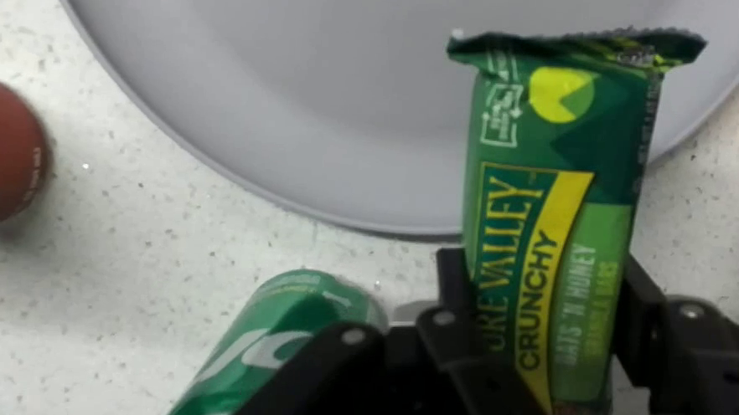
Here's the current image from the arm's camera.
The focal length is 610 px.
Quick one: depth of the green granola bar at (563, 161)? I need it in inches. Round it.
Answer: About 5 inches.
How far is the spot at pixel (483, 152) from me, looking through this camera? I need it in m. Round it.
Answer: About 0.13 metres.
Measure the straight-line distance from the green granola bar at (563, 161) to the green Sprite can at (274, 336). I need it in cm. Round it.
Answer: About 10 centimetres.
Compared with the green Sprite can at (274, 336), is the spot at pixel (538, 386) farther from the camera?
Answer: No.
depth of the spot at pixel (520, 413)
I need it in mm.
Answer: About 86 millimetres.
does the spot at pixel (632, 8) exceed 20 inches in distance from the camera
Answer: No.
